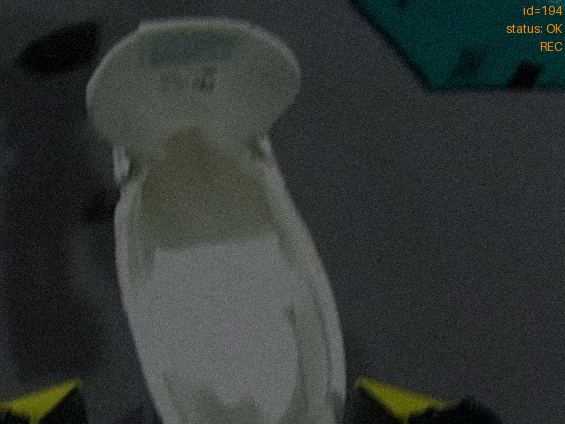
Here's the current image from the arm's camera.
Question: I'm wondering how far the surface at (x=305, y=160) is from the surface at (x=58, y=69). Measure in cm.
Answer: 30 centimeters

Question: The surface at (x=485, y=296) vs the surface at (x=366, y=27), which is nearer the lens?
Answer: The surface at (x=485, y=296)

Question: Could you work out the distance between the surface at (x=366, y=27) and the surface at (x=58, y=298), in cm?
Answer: 44 centimeters

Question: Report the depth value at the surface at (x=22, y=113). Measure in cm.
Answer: 31 centimeters

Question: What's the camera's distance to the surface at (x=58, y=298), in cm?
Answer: 22 centimeters

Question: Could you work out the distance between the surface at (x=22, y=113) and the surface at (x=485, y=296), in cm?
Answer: 46 centimeters

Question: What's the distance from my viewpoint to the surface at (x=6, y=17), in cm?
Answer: 43 centimeters

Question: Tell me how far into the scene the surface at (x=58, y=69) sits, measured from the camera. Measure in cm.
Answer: 35 centimeters

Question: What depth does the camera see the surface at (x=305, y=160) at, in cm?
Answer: 30 centimeters

